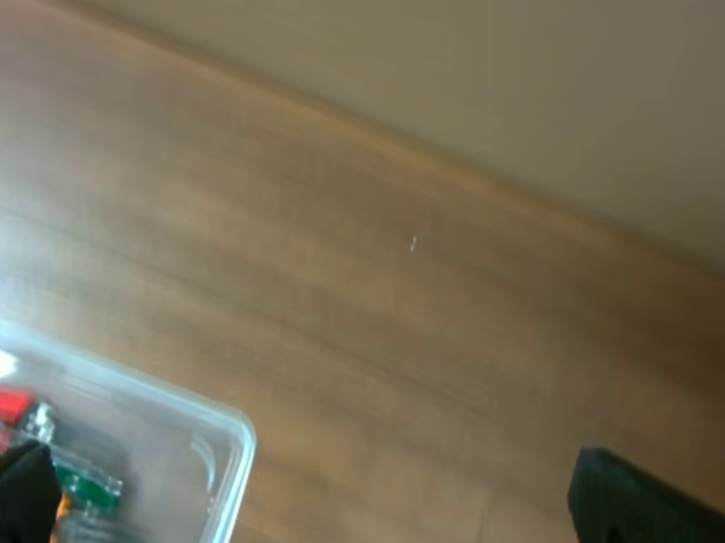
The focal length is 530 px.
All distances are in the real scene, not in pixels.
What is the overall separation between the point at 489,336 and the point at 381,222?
14.3 centimetres

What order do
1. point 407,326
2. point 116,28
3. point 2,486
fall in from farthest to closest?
point 116,28 > point 407,326 > point 2,486

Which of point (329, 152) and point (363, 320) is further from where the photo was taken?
point (329, 152)

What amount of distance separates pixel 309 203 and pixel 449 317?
16.6 cm

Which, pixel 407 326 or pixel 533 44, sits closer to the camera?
pixel 533 44

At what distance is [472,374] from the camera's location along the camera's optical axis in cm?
47.0

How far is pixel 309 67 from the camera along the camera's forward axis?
1.591 feet

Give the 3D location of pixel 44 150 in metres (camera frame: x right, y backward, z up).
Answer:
(-0.286, -0.451, 0.109)

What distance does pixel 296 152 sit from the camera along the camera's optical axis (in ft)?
1.678

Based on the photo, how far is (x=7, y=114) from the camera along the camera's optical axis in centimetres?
45.6

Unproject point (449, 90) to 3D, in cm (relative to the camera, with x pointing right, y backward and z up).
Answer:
(7.2, -45.3, 15.2)

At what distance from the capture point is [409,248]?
1.644 feet

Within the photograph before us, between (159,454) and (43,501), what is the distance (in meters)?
0.330

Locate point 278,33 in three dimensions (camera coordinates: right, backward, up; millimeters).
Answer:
(-74, -457, 208)

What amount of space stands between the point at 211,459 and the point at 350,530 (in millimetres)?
119

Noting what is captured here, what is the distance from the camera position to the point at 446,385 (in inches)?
18.13

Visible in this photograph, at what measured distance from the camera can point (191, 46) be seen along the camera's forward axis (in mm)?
511

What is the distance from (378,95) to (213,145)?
161 mm

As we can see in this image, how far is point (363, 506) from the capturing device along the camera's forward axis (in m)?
0.408

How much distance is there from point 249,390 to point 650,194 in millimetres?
385

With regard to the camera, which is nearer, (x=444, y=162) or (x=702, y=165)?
(x=702, y=165)

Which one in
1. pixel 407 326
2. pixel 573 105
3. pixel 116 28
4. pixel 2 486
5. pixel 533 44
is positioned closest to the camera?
pixel 2 486

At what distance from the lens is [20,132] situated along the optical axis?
452 mm
